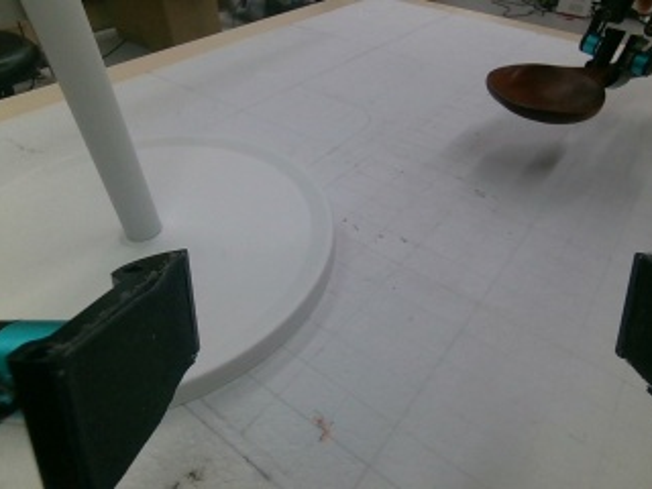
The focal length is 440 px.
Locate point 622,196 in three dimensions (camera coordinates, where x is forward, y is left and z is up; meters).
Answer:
(0.292, -0.208, 0.034)

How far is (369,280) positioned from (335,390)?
66 millimetres

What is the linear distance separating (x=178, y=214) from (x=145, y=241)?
0.084 feet

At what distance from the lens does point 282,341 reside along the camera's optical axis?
0.20 metres

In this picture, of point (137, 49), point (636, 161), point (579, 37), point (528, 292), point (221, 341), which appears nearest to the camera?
point (221, 341)

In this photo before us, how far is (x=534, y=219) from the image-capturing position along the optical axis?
27.1 centimetres

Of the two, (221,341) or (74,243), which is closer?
(221,341)

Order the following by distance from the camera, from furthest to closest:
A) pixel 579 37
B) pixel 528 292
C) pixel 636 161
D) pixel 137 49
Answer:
1. pixel 137 49
2. pixel 579 37
3. pixel 636 161
4. pixel 528 292

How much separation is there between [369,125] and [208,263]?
199mm

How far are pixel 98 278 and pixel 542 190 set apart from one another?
276 millimetres

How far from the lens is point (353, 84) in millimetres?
431

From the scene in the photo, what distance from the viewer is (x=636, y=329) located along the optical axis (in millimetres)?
83

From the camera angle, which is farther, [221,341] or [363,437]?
[221,341]

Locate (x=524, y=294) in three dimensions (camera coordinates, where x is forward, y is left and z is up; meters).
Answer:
(0.222, -0.104, -0.026)

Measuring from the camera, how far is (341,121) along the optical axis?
1.214 feet

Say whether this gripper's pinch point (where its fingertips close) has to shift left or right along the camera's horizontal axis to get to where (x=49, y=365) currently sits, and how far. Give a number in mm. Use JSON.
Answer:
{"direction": "left", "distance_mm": 53}

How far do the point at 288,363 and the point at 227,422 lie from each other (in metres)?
0.03

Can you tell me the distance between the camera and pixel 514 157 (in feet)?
1.08

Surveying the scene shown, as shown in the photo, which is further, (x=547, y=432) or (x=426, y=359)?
(x=426, y=359)

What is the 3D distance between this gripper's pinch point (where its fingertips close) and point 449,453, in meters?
0.09

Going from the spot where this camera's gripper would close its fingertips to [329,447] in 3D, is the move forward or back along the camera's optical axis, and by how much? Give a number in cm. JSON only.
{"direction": "forward", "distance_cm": 5.4}

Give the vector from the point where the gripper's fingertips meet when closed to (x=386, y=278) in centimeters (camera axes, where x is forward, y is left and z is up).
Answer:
(12.1, -1.2, -1.1)

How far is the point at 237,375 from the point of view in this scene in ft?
0.62

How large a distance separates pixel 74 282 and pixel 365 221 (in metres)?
0.16

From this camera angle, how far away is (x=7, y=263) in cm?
23.0

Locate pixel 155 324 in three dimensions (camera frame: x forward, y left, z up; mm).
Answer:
(78, 29, -14)

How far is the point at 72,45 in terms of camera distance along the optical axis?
18.0 centimetres
